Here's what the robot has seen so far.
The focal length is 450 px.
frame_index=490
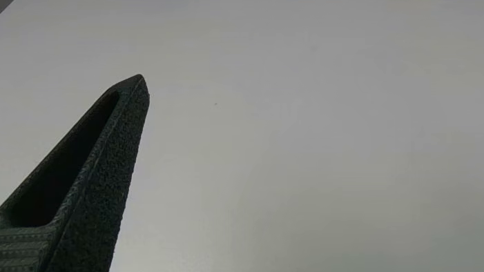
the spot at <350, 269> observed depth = 8.8 inches
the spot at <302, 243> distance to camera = 9.3 inches
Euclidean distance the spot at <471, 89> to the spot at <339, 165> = 4.9 inches
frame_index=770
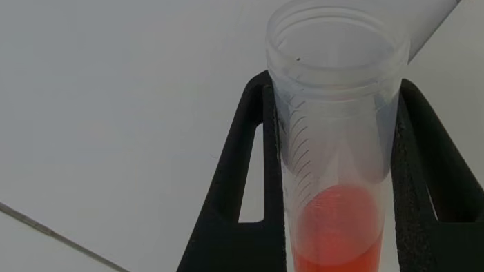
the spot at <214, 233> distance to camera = 3.1 inches
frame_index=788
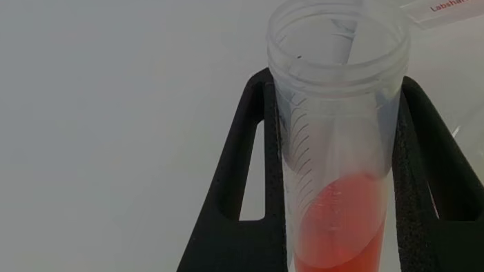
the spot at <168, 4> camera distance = 14.8 inches
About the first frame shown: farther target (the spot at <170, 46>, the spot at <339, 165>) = the spot at <170, 46>
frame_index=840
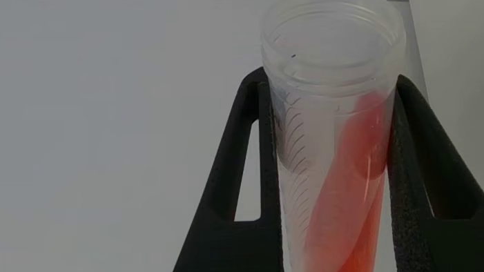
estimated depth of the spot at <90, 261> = 14.1 inches
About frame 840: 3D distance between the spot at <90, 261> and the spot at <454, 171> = 12.8 inches
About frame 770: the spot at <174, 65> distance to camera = 13.0 inches
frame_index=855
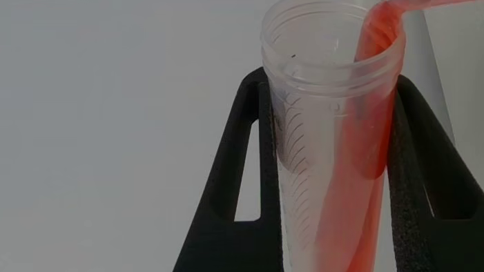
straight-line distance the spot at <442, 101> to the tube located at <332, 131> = 12.9 inches
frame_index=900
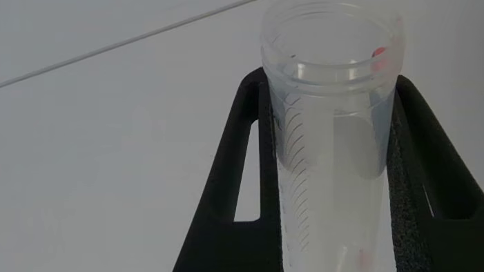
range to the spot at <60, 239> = 16.3 inches
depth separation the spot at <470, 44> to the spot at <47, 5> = 4.9 inches
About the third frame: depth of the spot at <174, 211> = 14.7 inches
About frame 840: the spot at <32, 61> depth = 15.4 inches
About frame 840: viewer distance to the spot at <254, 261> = 2.9 inches
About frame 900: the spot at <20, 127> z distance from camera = 17.5 inches
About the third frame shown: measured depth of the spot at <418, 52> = 14.5 inches
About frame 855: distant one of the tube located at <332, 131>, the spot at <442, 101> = the spot at <442, 101>
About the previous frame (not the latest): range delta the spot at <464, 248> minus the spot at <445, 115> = -12.7 inches
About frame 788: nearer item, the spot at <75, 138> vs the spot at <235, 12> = the spot at <75, 138>
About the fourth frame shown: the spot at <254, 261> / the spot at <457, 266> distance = 1.3 inches
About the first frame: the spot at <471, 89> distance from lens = 12.0 inches
